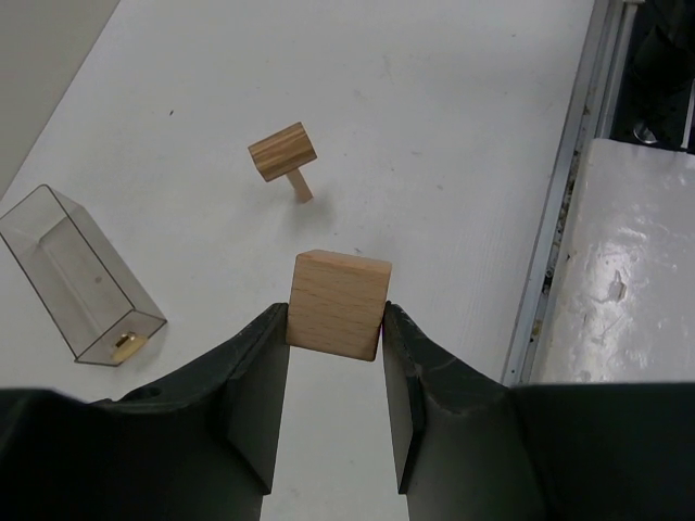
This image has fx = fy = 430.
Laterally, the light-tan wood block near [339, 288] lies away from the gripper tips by 0.2 centimetres to the right.
